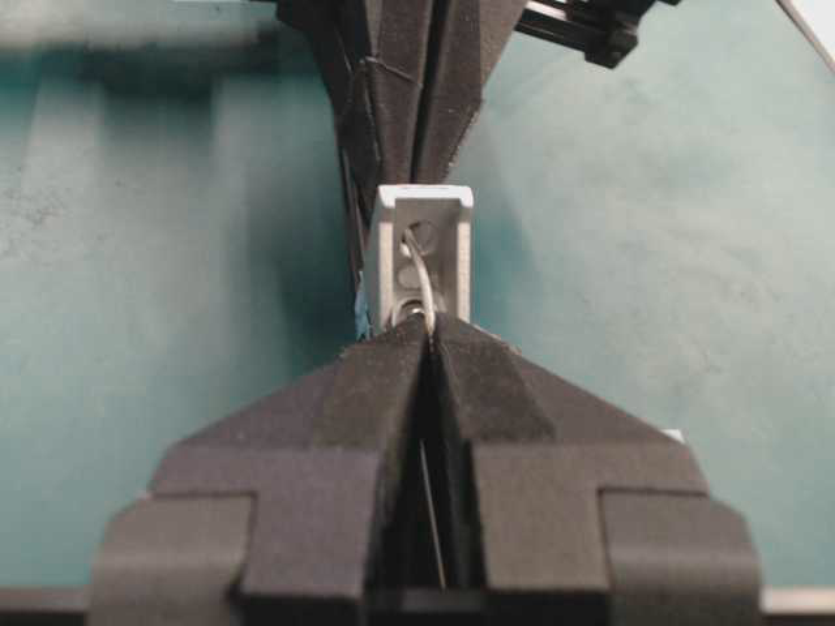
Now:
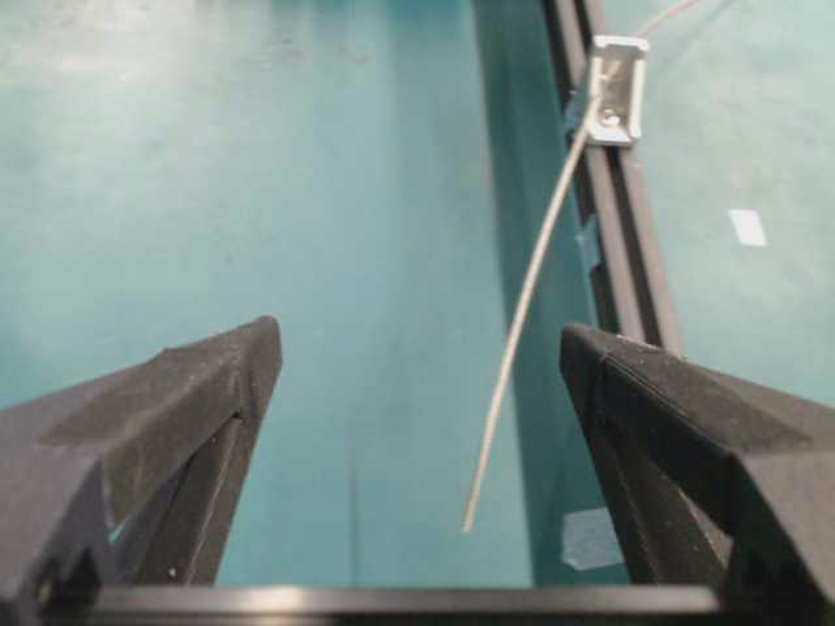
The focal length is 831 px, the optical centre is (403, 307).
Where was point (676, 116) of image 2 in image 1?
[548, 271]
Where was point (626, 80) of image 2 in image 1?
[446, 252]
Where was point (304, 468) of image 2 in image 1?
out of view
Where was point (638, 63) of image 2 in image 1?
[462, 227]
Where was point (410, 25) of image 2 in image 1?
[133, 152]
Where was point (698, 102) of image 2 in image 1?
[579, 244]
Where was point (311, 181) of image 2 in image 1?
out of view
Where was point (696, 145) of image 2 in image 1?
[580, 318]
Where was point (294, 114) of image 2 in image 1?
out of view
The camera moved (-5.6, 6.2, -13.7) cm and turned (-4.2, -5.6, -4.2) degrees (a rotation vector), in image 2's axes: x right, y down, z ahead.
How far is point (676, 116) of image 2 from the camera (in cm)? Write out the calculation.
Same point in image 1: (548, 271)
Lens distortion: small
With the camera's turn undone = (548, 271) rotated by (4.2, 5.6, 4.2) degrees = (639, 222)
Shift in y = 222 - 116 = 106 px
Pixels from centre = 222 - 307 = -85 px
Depth = (focal length · move down - pixels from centre · move ahead) / shift = (831 · 6.2 - (-85) · (-13.7)) / 106 = (5152.2 - 1164.5) / 106 = 3987.7 / 106 = 37.6 cm
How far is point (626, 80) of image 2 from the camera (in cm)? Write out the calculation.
Same point in image 1: (446, 252)
Lens distortion: small
With the camera's turn undone = (446, 252) rotated by (4.2, 5.6, 4.2) degrees = (535, 196)
Shift in y = 196 - 80 = 116 px
Pixels from centre = 196 - 307 = -111 px
Depth = (focal length · move down - pixels from centre · move ahead) / shift = (831 · 6.2 - (-111) · (-13.7)) / 116 = (5152.2 - 1520.7) / 116 = 3631.5 / 116 = 31.3 cm
